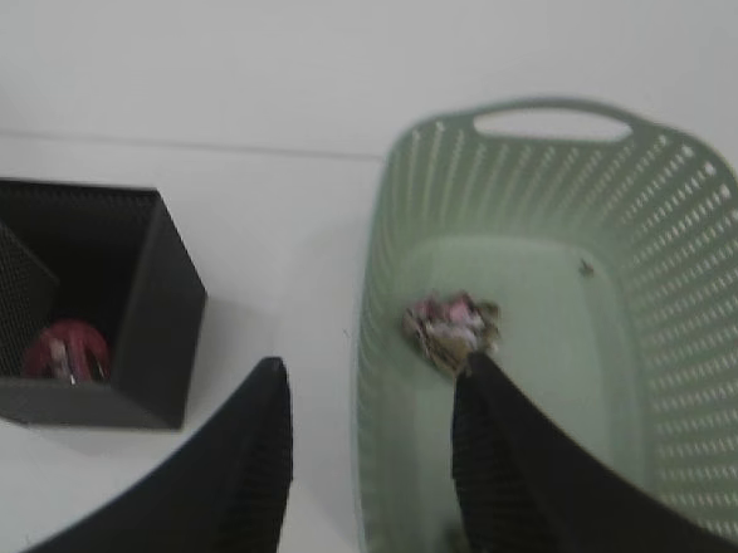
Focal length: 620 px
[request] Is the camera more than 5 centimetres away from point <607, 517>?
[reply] yes
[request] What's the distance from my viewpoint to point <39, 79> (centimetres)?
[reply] about 36 centimetres
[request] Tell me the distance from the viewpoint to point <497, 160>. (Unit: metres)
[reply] about 0.28 metres
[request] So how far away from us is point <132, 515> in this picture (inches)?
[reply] about 3 inches
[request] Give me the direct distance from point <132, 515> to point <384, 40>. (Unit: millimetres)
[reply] about 366 millimetres
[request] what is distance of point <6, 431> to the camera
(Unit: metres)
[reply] about 0.28 metres
